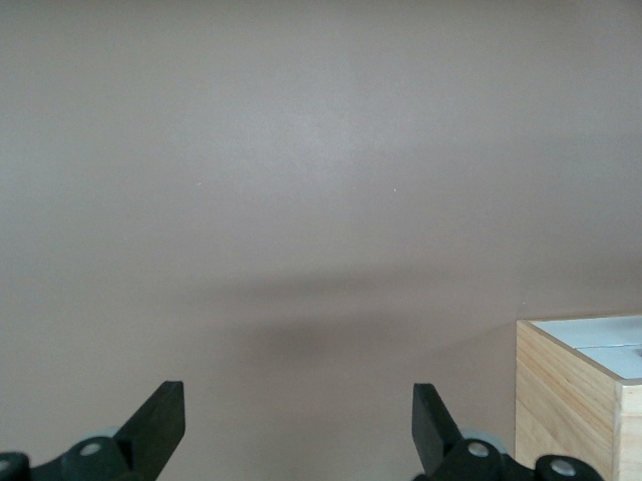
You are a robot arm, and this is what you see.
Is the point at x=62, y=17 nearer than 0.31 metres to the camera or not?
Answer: No.
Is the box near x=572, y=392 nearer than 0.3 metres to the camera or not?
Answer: No.
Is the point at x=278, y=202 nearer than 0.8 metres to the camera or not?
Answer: Yes.
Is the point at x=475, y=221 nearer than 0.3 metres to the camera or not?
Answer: No.
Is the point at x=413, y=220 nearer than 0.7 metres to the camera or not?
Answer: Yes.
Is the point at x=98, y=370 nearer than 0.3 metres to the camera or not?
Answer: No.
